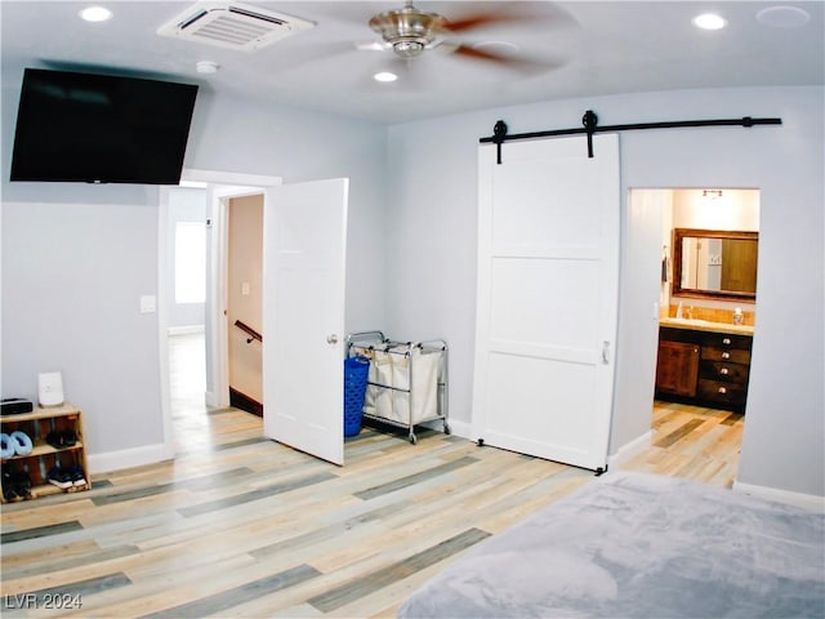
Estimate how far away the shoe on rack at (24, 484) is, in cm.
404.7
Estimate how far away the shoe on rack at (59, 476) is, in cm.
416.4
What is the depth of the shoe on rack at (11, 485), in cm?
399.8
